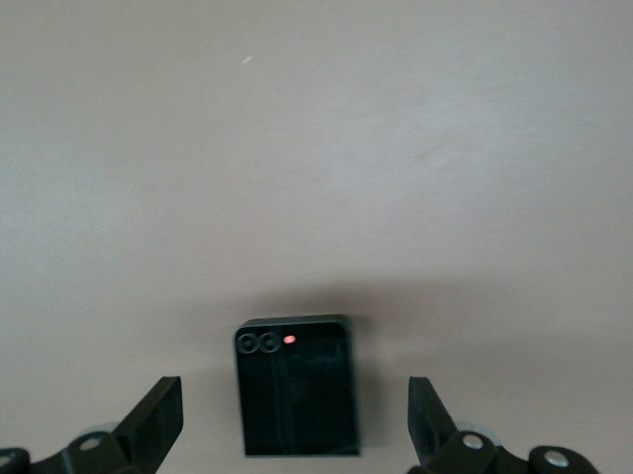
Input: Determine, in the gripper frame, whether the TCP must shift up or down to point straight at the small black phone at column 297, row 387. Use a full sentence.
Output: To aim directly at the small black phone at column 297, row 387, the end effector must shift, in its own frame, down.
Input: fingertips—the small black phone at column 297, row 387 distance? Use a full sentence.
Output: The straight-line distance between the gripper tips and the small black phone at column 297, row 387 is 0.055 meters.
